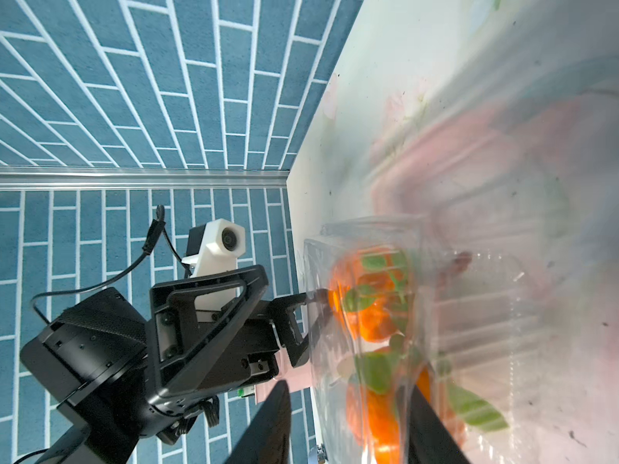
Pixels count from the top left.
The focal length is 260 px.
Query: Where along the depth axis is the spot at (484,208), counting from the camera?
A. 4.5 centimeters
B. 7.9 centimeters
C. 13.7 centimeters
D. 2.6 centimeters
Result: C.
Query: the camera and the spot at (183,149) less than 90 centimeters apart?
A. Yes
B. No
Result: A.
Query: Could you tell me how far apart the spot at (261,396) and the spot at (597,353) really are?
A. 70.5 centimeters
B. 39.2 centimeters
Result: B.
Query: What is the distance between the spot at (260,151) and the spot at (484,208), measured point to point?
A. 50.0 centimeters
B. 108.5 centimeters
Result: A.
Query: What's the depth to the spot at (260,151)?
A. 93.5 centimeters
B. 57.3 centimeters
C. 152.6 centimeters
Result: B.
